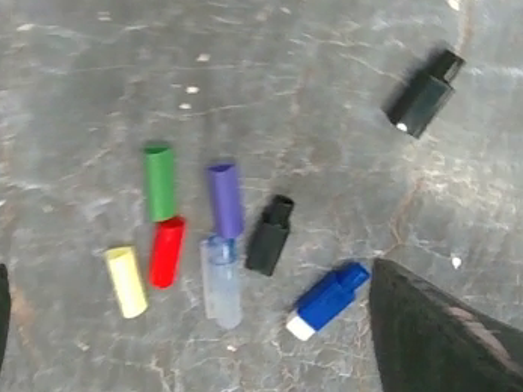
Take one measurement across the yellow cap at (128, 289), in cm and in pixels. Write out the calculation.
Actual size: about 3.1 cm
Opposite edges: (118, 248), (135, 315)
Size in pixels = sqrt((135 - 118)^2 + (315 - 248)^2) = 69 px
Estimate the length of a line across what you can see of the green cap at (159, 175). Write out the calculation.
Actual size: about 3.2 cm
Opposite edges: (158, 143), (161, 220)
Size in pixels = sqrt((161 - 158)^2 + (220 - 143)^2) = 77 px
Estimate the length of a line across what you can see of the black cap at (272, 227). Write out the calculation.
Actual size: about 3.4 cm
Opposite edges: (256, 270), (284, 197)
Size in pixels = sqrt((284 - 256)^2 + (270 - 197)^2) = 78 px
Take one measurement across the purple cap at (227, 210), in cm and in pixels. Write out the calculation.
Actual size: about 3.3 cm
Opposite edges: (222, 163), (231, 239)
Size in pixels = sqrt((231 - 222)^2 + (239 - 163)^2) = 77 px
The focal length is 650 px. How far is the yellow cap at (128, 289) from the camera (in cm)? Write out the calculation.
Distance = focal length * actual size / size in pixels = 650 * 3.1 / 69 = 29.2 cm
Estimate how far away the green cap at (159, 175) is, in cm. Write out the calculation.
Distance = focal length * actual size / size in pixels = 650 * 3.2 / 77 = 27.0 cm
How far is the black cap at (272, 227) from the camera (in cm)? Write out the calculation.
Distance = focal length * actual size / size in pixels = 650 * 3.4 / 78 = 28.3 cm
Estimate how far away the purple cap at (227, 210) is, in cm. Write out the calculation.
Distance = focal length * actual size / size in pixels = 650 * 3.3 / 77 = 27.9 cm
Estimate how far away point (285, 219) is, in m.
0.269
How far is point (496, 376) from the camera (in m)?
0.086
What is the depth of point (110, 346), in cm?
31.2
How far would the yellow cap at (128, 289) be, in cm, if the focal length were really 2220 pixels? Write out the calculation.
Distance = focal length * actual size / size in pixels = 2220 * 3.1 / 69 = 99.7 cm
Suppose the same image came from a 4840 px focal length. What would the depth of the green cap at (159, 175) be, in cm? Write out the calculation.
Distance = focal length * actual size / size in pixels = 4840 * 3.2 / 77 = 201.1 cm
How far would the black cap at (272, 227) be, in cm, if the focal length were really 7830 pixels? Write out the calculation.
Distance = focal length * actual size / size in pixels = 7830 * 3.4 / 78 = 341.3 cm
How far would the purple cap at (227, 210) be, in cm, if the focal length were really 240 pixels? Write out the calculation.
Distance = focal length * actual size / size in pixels = 240 * 3.3 / 77 = 10.3 cm
